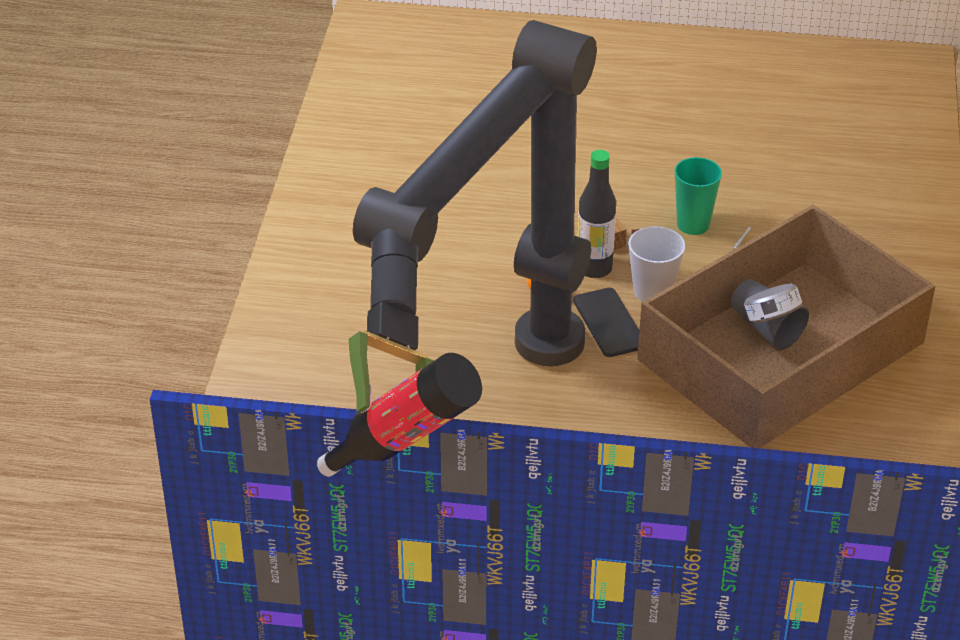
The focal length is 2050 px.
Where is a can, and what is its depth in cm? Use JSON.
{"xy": [773, 303], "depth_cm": 311.1}
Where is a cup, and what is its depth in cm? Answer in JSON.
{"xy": [696, 193], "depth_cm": 337.6}
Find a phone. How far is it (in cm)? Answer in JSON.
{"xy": [608, 321], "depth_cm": 327.4}
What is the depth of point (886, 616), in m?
2.97
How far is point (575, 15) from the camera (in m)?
3.94
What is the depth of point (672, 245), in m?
3.31
